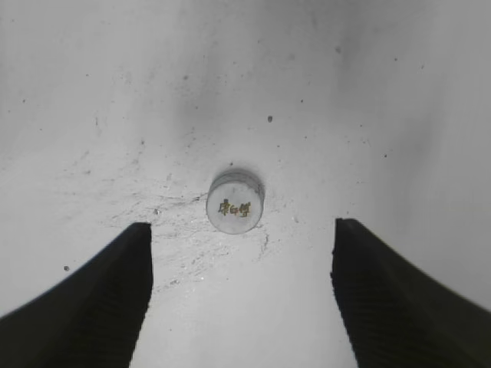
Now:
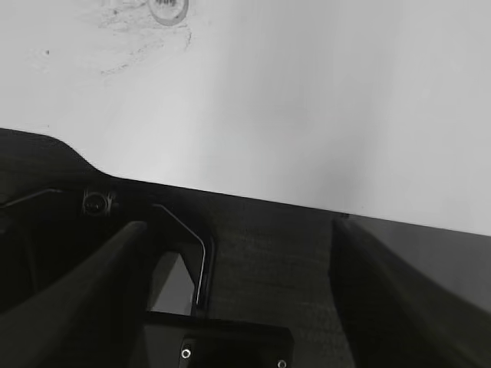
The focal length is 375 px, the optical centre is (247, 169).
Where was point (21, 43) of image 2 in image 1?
[28, 256]
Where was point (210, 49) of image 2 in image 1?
[297, 255]
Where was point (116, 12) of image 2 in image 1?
[157, 212]
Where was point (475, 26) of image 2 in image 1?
out of view
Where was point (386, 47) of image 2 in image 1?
out of view
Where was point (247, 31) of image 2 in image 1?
hidden
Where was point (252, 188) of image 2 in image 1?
out of view
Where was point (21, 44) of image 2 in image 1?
[29, 258]
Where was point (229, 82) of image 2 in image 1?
[323, 296]
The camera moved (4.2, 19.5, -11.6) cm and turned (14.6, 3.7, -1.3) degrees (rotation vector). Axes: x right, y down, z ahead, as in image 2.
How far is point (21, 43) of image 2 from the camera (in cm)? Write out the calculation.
In image 1: (28, 256)
Lens distortion: small
Corrected for the turn = (28, 256) rotated by (-14.6, -3.7, 1.3) degrees = (-34, 366)
Parallax in y = 366 - 43 = 323 px
Pixels from centre = 366 - 169 = 197 px
Depth = (focal length · move down - pixels from centre · move ahead) / parallax = (375 · 19.5 - 197 · (-11.6)) / 323 = (7312.5 - (-2285.2)) / 323 = 9597.7 / 323 = 29.7 cm
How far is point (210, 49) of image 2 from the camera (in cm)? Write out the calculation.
In image 1: (297, 255)
Lens distortion: small
Corrected for the turn = (297, 255) rotated by (-14.6, -3.7, 1.3) degrees = (273, 364)
Parallax in y = 364 - 49 = 315 px
Pixels from centre = 364 - 169 = 195 px
Depth = (focal length · move down - pixels from centre · move ahead) / parallax = (375 · 19.5 - 195 · (-11.6)) / 315 = (7312.5 - (-2262)) / 315 = 9574.5 / 315 = 30.4 cm
